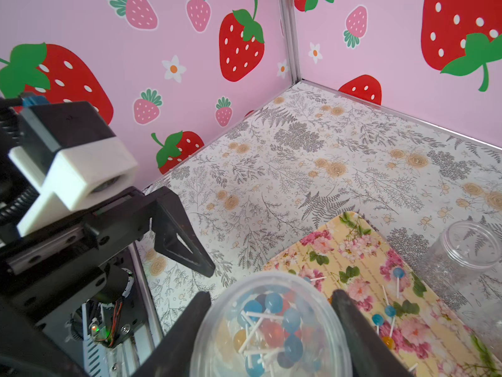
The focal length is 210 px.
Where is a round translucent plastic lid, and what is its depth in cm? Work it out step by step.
Location: (295, 343)
Edges: (201, 324), (340, 324)
Apparent span = 340 - 201 = 139 px
True span: about 5.2 cm
Depth = focal length * true span / apparent span = 210 * 5.2 / 139 = 7.9 cm
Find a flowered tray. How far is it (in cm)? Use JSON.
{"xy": [345, 253], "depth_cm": 38.2}
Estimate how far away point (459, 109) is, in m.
0.484
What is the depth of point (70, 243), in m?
0.138
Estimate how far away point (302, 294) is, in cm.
8.5
